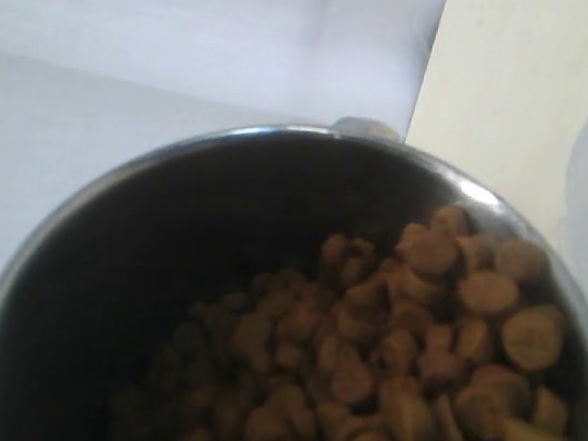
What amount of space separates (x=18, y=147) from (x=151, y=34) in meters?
0.112

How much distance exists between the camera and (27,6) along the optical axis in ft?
1.058

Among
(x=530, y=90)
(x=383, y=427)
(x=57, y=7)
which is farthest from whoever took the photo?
(x=530, y=90)

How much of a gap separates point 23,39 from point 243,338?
0.312 meters

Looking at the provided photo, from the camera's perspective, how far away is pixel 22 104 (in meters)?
0.338

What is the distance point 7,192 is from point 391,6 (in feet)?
0.998

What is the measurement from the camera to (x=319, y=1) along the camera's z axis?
0.387 meters

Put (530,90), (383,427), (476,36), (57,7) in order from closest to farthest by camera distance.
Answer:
(383,427), (57,7), (530,90), (476,36)

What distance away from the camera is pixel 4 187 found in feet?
1.146

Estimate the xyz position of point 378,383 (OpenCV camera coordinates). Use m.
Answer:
(0.012, 0.024, 0.079)

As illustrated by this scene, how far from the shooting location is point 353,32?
0.406 metres

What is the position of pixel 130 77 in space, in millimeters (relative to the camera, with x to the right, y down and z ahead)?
(-108, -95, 356)

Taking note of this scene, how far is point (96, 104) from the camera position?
35.4 cm

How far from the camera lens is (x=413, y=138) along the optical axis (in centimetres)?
46.4

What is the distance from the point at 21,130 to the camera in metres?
0.343

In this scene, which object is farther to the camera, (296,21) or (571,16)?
(296,21)

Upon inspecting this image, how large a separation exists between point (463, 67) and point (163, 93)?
22.7 centimetres

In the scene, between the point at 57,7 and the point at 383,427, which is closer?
the point at 383,427

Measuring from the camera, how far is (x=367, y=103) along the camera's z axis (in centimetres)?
43.2

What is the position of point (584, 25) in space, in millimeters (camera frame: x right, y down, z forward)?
(173, -116, 322)

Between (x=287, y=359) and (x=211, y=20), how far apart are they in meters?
0.323

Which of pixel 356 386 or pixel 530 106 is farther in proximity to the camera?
pixel 530 106

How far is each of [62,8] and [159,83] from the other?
0.235 feet
